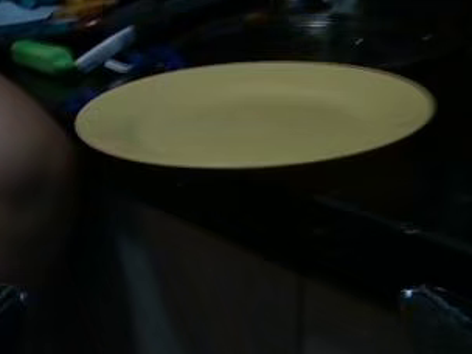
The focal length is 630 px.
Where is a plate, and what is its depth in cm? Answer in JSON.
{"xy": [238, 115], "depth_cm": 43.6}
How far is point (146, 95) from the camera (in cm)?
45.9
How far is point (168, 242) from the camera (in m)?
0.457
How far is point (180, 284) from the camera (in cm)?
46.4
